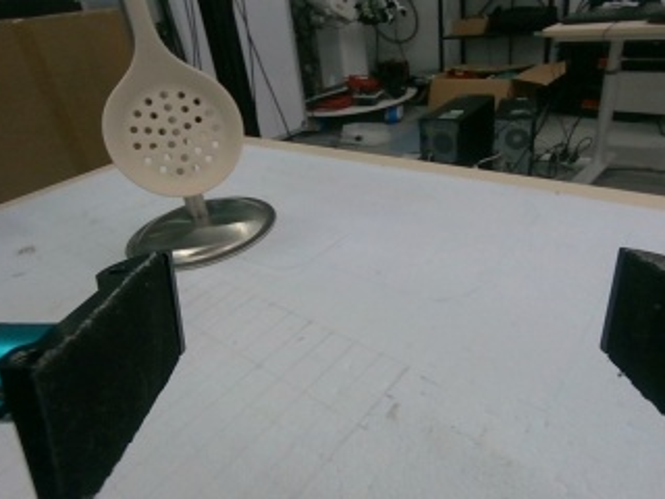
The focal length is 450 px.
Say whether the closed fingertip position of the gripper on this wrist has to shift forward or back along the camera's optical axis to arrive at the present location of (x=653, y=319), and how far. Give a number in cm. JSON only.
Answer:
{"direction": "back", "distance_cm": 3.5}

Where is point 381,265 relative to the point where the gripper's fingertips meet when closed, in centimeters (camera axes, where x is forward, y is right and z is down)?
(24.4, 2.7, 0.6)

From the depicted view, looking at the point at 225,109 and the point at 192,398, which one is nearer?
the point at 192,398

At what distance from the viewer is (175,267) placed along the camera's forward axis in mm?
397

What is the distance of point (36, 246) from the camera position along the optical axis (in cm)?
48.2

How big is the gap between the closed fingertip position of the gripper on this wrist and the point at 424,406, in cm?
14.9

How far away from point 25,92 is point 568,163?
2.215m

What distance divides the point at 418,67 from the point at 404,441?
12.349ft

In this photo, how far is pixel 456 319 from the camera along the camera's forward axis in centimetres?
28.9

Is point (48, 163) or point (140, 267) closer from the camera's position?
point (140, 267)

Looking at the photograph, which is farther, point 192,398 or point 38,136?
point 38,136

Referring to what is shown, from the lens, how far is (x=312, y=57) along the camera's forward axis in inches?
130.94

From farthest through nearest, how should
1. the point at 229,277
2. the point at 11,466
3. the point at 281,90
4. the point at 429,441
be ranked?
the point at 281,90 → the point at 229,277 → the point at 11,466 → the point at 429,441

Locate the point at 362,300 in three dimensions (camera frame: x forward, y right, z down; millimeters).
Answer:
(320, 22, 36)

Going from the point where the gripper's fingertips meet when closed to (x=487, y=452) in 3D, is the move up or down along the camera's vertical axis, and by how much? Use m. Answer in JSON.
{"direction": "down", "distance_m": 0.088}

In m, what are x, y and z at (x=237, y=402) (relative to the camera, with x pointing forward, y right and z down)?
(0.255, -0.053, 0.086)

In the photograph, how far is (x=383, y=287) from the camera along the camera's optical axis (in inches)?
12.99

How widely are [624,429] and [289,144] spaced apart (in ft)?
1.837

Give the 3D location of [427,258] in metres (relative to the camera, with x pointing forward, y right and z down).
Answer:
(0.354, 0.075, 0.007)

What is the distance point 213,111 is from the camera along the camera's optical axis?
344 millimetres

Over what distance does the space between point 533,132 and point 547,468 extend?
1.692 m

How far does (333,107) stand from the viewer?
10.046ft

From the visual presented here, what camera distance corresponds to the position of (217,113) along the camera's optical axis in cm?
34.6

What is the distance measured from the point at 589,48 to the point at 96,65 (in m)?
2.385

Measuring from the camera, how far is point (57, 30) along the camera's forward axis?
5.548 feet

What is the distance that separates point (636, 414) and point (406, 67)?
364.2 cm

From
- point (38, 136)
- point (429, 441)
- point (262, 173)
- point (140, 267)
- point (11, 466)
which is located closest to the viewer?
point (140, 267)
